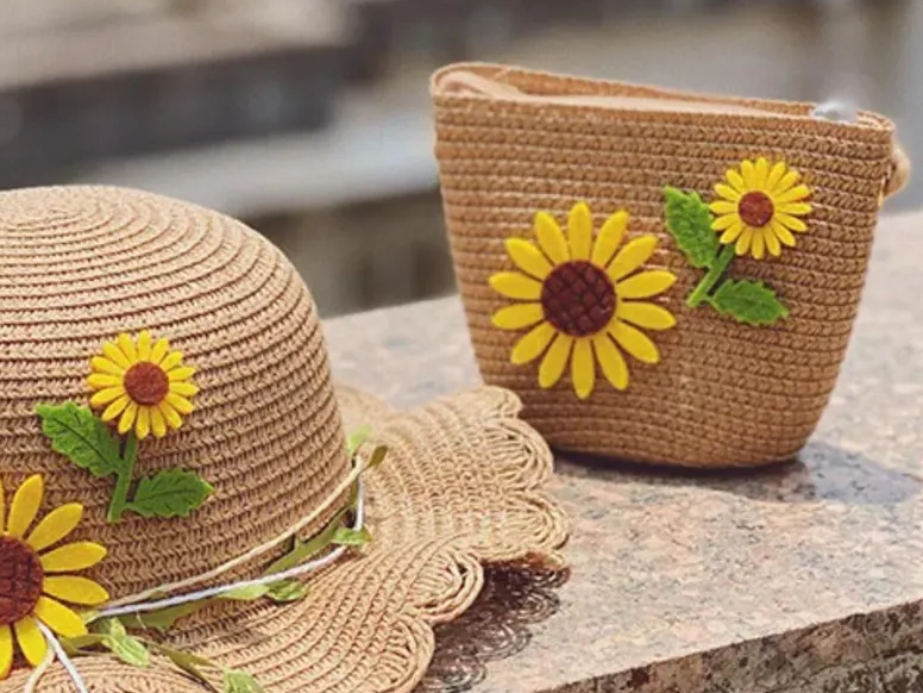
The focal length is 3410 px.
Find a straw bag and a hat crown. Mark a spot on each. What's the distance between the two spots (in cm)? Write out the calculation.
Straw bag: pixel (657, 257), depth ~ 107.6 cm
Hat crown: pixel (24, 343), depth ~ 95.7 cm
Offset across the image ~ 19.6 cm
Depth offset = 107.6 - 95.7 = 11.9 cm
Distance = sqrt(offset across the image**2 + depth offset**2) = sqrt(19.6**2 + 11.9**2) = 22.9 cm
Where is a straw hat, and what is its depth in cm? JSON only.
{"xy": [43, 501], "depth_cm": 96.2}
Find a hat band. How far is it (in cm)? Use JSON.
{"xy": [142, 598], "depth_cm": 97.6}
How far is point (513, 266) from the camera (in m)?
1.093
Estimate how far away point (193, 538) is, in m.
0.981
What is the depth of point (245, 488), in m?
0.989
